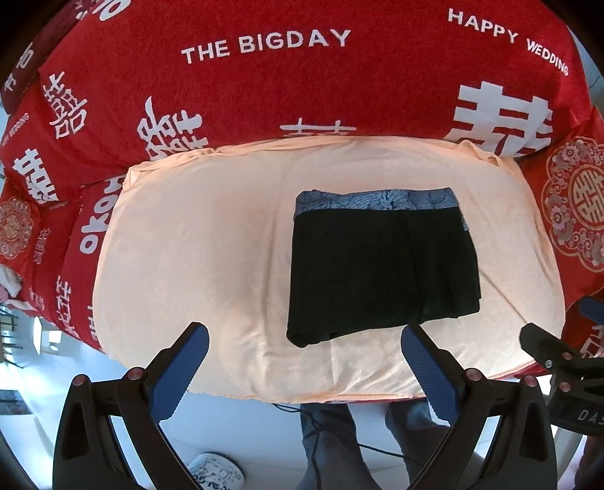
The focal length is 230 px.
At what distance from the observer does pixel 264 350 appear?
36.0cm

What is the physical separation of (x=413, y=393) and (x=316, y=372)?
0.170 metres

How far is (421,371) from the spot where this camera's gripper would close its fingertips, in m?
0.072

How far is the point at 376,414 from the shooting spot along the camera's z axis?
78.9 centimetres

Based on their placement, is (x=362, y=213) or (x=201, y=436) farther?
(x=201, y=436)

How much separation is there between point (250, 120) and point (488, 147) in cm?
55.2

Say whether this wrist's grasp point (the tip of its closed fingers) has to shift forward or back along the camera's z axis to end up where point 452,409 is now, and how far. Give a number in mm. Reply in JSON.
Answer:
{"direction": "back", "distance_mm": 73}

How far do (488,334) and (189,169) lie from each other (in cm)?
73.7

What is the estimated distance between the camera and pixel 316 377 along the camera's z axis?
0.336 m

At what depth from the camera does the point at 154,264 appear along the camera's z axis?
42.7 cm

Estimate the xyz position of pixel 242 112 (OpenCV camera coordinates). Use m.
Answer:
(-0.123, -0.295, 0.390)

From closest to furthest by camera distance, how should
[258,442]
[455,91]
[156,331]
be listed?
1. [455,91]
2. [156,331]
3. [258,442]

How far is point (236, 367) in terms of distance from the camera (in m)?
0.357

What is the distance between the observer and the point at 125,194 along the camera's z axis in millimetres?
502

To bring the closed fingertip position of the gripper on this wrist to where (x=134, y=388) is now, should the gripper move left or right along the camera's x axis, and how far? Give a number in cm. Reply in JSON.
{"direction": "left", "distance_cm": 6.2}

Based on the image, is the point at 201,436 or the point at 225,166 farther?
the point at 201,436

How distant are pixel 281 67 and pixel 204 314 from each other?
1.511 ft

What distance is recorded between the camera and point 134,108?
0.342 m

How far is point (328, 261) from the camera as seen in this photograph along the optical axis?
299 mm

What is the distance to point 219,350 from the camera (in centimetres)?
36.4

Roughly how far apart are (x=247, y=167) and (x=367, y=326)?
409 mm

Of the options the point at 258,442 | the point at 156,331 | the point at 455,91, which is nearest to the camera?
the point at 455,91

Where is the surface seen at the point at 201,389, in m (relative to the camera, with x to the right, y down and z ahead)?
(-0.194, 0.249, 0.356)

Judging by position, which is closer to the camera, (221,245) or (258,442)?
(221,245)

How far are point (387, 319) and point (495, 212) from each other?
1.162 ft

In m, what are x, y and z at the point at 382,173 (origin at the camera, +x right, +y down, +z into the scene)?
(0.161, -0.171, 0.431)

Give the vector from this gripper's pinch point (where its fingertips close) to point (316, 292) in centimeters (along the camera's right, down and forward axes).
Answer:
(1.7, 0.9, 15.9)
